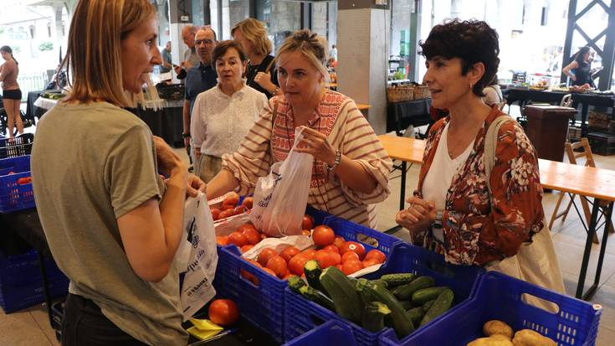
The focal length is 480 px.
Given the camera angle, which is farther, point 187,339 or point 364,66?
point 364,66

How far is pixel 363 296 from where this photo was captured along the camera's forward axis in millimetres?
1225

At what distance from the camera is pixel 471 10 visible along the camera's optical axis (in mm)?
13172

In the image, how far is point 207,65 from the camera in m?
4.09

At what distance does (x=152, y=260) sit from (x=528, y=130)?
243 inches

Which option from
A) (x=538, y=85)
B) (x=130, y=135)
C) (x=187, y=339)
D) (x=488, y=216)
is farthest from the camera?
(x=538, y=85)

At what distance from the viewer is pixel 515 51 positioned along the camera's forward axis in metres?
12.5

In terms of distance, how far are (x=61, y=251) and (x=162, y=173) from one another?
1.00 ft

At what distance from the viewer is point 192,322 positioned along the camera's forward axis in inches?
58.1

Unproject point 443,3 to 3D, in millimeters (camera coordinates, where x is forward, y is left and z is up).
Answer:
(13273, -3722, 4641)

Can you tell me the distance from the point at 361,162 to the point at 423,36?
12234mm

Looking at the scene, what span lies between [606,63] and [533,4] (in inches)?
111

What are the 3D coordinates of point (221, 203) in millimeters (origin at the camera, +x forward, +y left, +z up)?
(2289, 408, -147)

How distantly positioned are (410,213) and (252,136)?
883 millimetres

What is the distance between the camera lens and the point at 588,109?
386 inches

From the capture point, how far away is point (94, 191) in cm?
99

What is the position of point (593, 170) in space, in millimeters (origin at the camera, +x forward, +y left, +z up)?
(3498, -2071, 18)

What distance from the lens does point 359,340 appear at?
1.16m

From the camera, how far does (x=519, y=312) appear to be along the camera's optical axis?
135 centimetres

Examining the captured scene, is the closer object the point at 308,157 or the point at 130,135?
the point at 130,135

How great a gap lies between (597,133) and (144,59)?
8833 mm

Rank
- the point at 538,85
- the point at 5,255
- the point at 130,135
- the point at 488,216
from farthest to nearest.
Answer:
the point at 538,85 > the point at 5,255 > the point at 488,216 > the point at 130,135

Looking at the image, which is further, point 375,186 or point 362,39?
point 362,39
